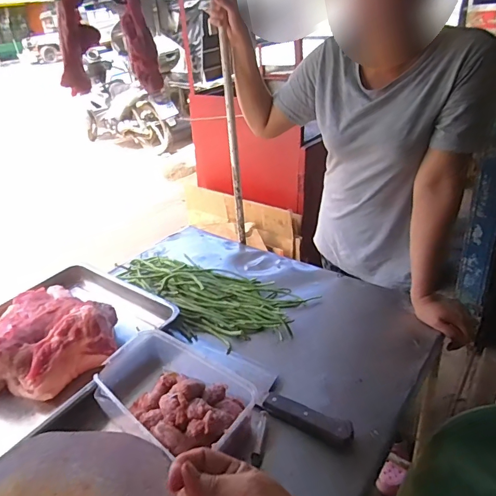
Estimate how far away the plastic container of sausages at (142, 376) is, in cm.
64.3
